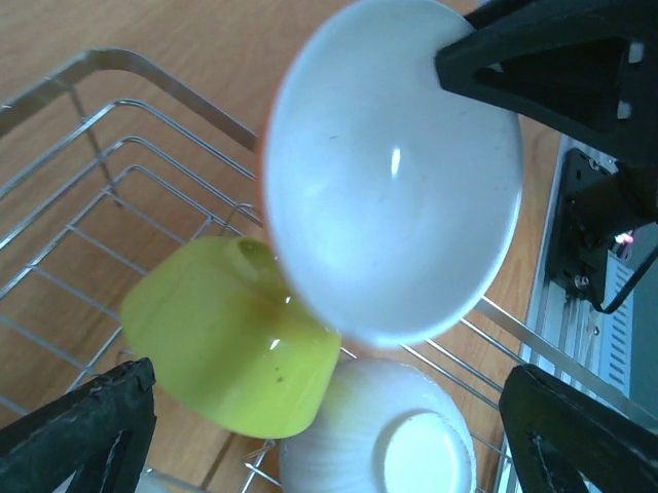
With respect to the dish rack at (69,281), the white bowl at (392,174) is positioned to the right in the frame.
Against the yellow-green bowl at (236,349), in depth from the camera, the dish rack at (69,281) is farther.
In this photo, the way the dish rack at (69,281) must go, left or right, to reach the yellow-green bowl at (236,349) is right.
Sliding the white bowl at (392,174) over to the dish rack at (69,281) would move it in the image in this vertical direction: down.
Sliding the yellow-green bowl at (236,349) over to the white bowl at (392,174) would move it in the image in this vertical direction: up.
